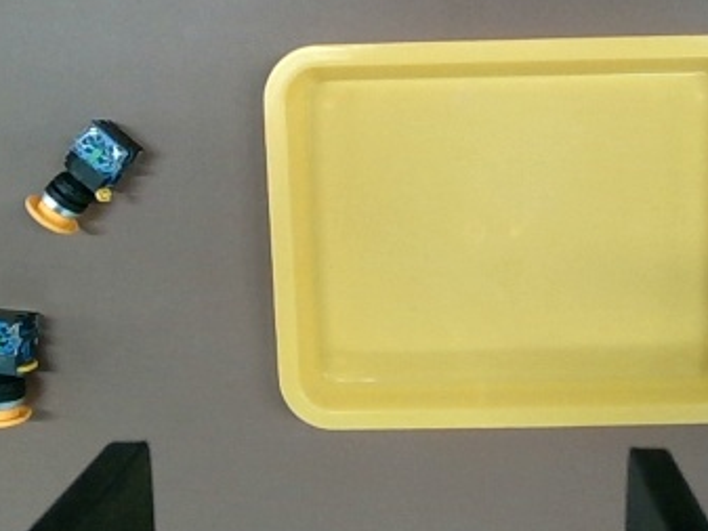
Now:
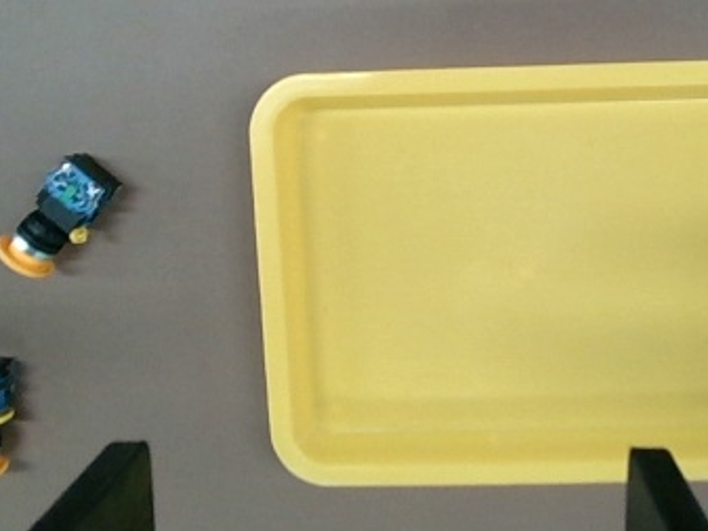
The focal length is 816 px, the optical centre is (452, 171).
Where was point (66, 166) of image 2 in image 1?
[93, 130]
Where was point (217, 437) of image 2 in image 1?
[228, 386]
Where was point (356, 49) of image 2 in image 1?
[361, 25]
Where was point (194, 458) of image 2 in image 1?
[206, 406]
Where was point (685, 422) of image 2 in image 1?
[662, 372]
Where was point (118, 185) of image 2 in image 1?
[140, 150]
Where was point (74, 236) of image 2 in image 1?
[99, 194]
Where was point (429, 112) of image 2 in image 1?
[428, 83]
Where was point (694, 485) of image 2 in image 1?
[670, 431]
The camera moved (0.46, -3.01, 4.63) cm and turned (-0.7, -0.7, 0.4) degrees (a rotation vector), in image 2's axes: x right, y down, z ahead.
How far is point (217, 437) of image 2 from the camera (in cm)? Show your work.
In image 1: (228, 386)
Lens distortion: small
Without the rotation = (228, 386) rotated by (0.7, 0.7, -0.4) degrees = (241, 376)
Disparity in y = 376 - 437 = -61 px
Pixels from centre = 376 - 171 = 205 px
Depth = (focal length * move down - pixels from centre * move ahead) / disparity = (816 * (-3.01) - 205 * 4.63) / (-61) = (-2456.16 - 949.15) / (-61) = -3405.31 / (-61) = 55.8 cm
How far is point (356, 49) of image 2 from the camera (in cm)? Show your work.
In image 1: (361, 25)
Lens distortion: small
Without the rotation = (361, 25) rotated by (0.7, 0.7, -0.4) degrees = (370, 15)
Disparity in y = 15 - 49 = -34 px
Pixels from centre = 15 - 171 = -156 px
Depth = (focal length * move down - pixels from centre * move ahead) / disparity = (816 * (-3.01) - (-156) * 4.63) / (-34) = (-2456.16 - (-722.28)) / (-34) = -1733.88 / (-34) = 51.0 cm
